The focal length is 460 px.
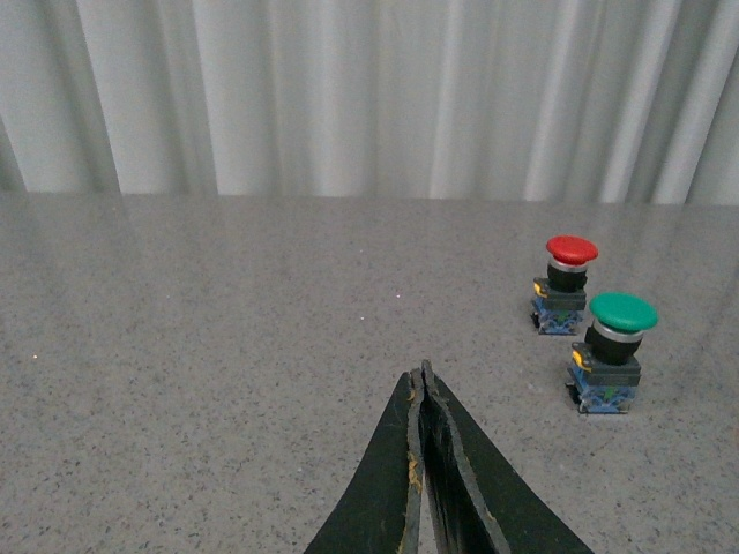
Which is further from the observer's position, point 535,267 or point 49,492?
point 535,267

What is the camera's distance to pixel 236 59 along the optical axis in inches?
23.79

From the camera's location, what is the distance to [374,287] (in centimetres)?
45.0

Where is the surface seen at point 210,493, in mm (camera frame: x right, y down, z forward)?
(-86, 114, 250)

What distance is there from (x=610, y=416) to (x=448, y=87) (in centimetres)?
47.4

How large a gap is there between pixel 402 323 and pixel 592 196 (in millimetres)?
466

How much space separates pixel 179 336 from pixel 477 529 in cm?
35.9

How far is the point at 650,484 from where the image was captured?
257mm

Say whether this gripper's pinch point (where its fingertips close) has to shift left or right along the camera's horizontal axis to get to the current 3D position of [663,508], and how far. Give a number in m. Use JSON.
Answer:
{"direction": "right", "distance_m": 0.148}

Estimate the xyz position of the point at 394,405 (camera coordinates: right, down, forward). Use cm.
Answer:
(0.5, 2.2, 8.5)

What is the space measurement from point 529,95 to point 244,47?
1.275 feet

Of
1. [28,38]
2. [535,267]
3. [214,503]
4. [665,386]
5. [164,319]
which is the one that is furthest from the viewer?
[28,38]

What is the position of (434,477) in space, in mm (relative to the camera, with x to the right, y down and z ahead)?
(12, 35, 82)

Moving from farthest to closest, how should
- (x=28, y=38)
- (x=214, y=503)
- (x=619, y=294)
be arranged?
(x=28, y=38), (x=619, y=294), (x=214, y=503)

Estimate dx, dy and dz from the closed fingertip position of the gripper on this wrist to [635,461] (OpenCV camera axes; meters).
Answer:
(0.149, 0.084, 0.169)

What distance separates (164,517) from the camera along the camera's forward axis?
0.778ft

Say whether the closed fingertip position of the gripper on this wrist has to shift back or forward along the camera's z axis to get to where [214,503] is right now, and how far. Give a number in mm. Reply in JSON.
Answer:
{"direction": "forward", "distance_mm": 143}

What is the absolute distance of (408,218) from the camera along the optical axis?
61.7 cm

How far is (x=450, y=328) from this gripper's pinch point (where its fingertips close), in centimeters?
29.5

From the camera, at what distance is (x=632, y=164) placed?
26.23 inches

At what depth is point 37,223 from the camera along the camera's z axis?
595mm

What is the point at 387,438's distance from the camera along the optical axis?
0.076 m

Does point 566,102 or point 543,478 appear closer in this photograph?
point 543,478

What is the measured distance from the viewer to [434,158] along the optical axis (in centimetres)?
66.6

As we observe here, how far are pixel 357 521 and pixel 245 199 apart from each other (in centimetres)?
67.0

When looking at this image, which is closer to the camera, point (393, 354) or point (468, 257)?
point (393, 354)

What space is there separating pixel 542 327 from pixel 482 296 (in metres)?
0.071
